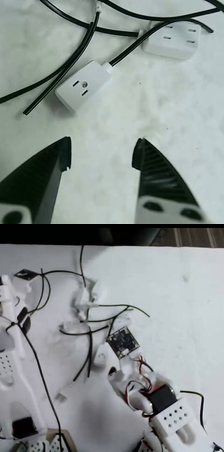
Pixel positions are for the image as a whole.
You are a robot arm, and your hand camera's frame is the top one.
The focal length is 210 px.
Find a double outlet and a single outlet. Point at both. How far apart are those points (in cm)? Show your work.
Double outlet: at (174, 38), depth ≈ 19.7 cm
Single outlet: at (83, 85), depth ≈ 18.7 cm
Gap in the image plane ≈ 9.6 cm
Depth gap = 19.7 − 18.7 = 1.0 cm
Distance = √(gap in the image plane² + depth gap²) = √(9.6² + 1.0²) = 9.7 cm
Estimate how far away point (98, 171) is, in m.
0.19
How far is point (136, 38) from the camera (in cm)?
21.7
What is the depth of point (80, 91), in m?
0.18
